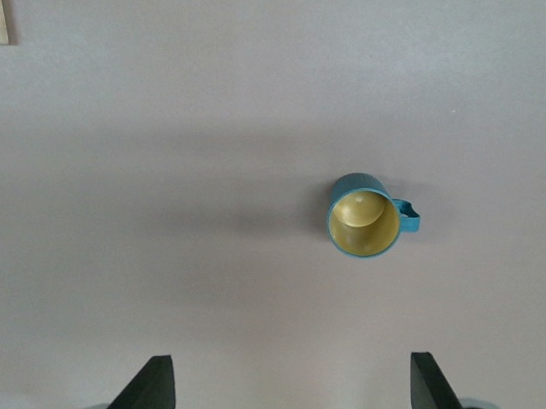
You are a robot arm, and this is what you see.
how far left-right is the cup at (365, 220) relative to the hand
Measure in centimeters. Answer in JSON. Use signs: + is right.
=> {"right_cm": 7.6}
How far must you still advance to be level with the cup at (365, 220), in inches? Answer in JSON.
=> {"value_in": 14.5}
